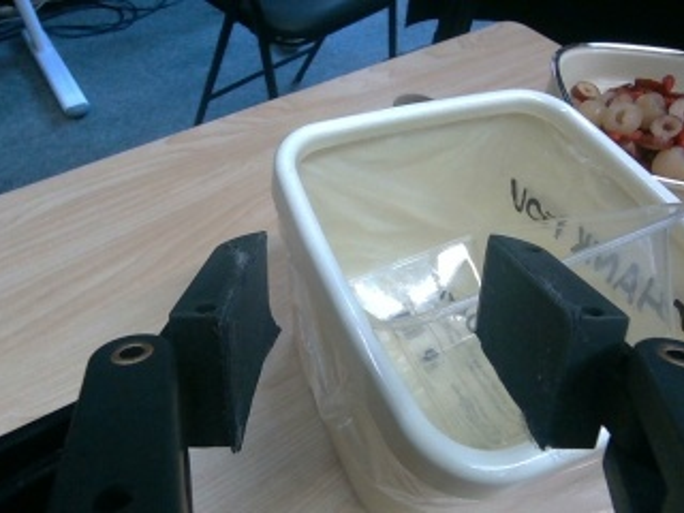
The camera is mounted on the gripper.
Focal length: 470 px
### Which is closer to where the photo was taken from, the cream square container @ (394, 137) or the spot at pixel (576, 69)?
Weighing the cream square container @ (394, 137) against the spot at pixel (576, 69) for camera distance, the nearer is the cream square container @ (394, 137).

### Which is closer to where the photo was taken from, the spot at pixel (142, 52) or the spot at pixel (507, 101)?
Weighing the spot at pixel (142, 52) against the spot at pixel (507, 101) for camera distance, the nearer is the spot at pixel (507, 101).

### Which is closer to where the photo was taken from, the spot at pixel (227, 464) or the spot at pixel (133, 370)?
Weighing the spot at pixel (227, 464) against the spot at pixel (133, 370) for camera distance, the nearer is the spot at pixel (133, 370).

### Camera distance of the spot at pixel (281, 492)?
In camera coordinates, the spot at pixel (281, 492) has a depth of 250 millimetres.

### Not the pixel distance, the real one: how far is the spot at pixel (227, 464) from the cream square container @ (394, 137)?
The distance separating the spot at pixel (227, 464) and the cream square container @ (394, 137) is roughly 197 millimetres.

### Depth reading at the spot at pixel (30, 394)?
The spot at pixel (30, 394) has a depth from the camera of 270 millimetres.

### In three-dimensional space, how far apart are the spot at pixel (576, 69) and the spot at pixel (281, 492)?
The spot at pixel (576, 69) and the spot at pixel (281, 492) are 327 millimetres apart.

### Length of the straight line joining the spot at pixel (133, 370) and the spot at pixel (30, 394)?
Going straight from the spot at pixel (133, 370) to the spot at pixel (30, 394) covers 266 millimetres.

